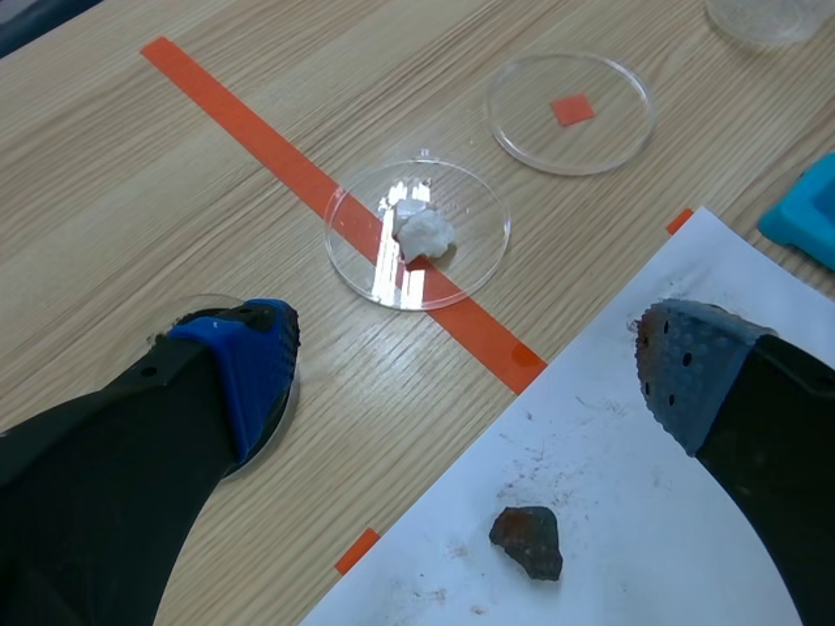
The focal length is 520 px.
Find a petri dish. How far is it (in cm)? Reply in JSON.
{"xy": [529, 88], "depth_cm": 29.8}
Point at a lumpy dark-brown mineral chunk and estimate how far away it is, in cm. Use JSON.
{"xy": [523, 531], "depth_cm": 18.6}
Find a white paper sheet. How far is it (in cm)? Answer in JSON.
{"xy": [659, 548], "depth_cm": 19.6}
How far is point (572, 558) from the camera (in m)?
0.196
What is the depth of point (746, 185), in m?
0.263
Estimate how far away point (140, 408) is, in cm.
7.4
